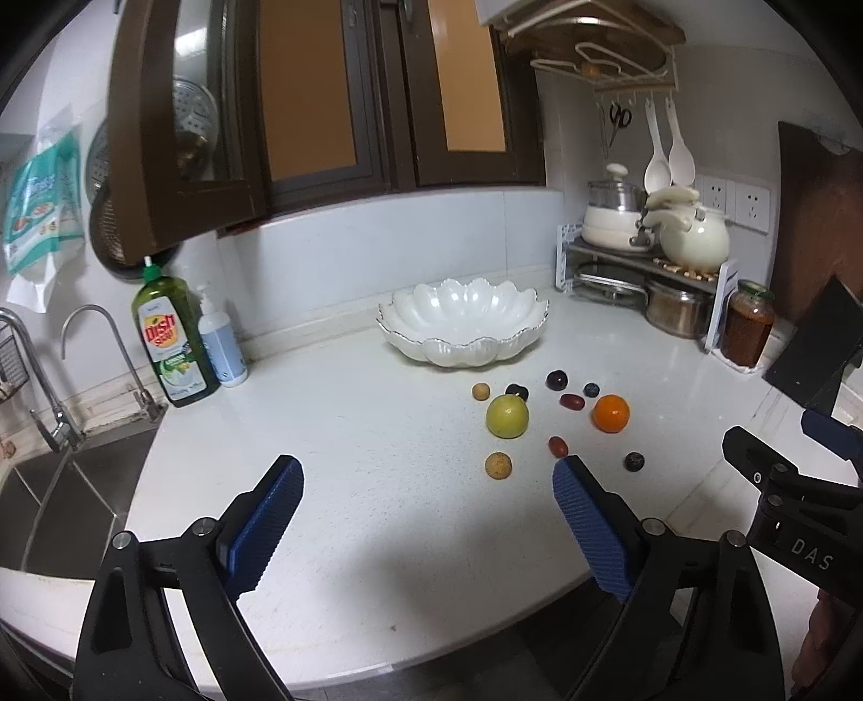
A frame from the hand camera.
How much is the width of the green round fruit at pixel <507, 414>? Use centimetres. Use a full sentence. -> Edge to edge, the green round fruit at pixel <507, 414> spans 4.6 centimetres.
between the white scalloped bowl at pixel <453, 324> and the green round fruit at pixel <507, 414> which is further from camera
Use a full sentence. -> In this photo, of the white scalloped bowl at pixel <453, 324> and the green round fruit at pixel <507, 414>, the more distant one is the white scalloped bowl.
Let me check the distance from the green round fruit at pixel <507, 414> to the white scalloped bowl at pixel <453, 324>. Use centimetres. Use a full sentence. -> The distance from the green round fruit at pixel <507, 414> to the white scalloped bowl at pixel <453, 324> is 30.6 centimetres.
